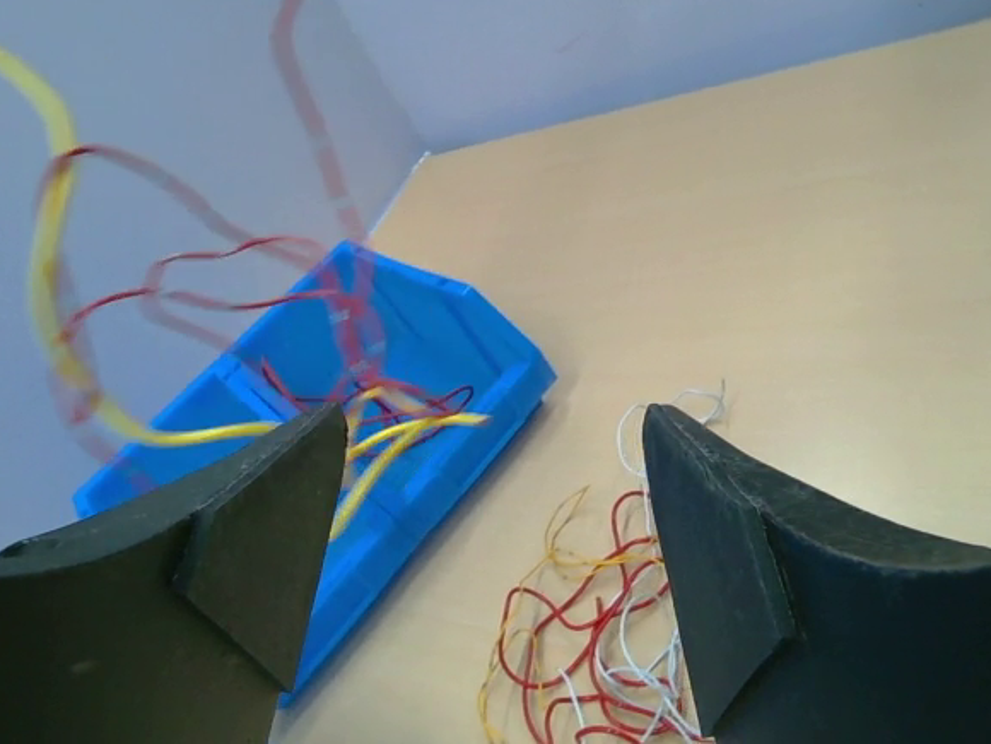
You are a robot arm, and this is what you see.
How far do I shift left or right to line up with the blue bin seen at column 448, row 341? It comes to 54mm left.
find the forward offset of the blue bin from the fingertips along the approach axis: Estimated 282mm.
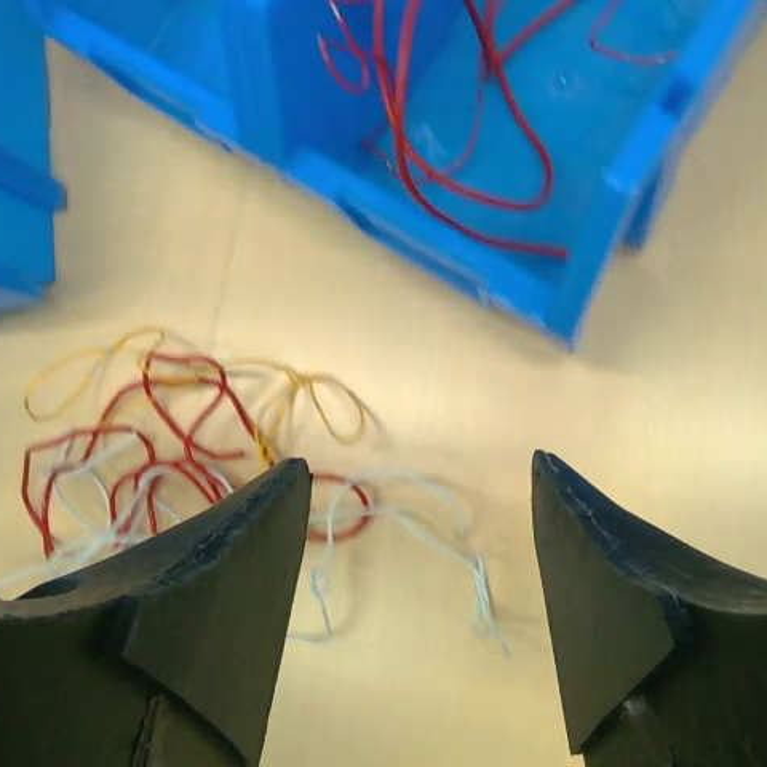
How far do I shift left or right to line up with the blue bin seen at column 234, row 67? It comes to 72mm left.
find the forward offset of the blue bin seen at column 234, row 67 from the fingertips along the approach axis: Estimated 164mm.
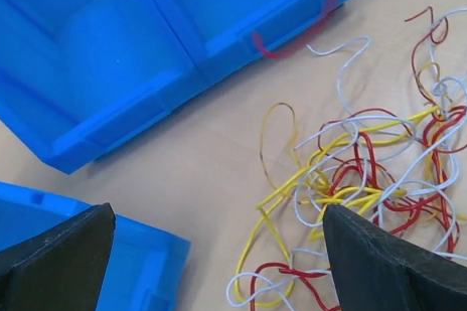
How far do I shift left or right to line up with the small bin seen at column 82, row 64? It comes to 160mm left.
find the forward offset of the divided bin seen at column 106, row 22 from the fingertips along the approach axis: Estimated 327mm.
